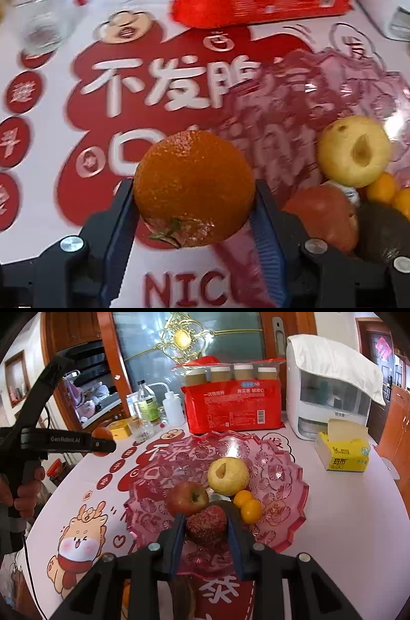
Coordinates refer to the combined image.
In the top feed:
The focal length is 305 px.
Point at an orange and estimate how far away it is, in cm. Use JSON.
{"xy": [194, 186], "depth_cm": 9.2}
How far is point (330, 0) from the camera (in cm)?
39.3
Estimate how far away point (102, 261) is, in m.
0.07
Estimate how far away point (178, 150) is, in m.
0.10
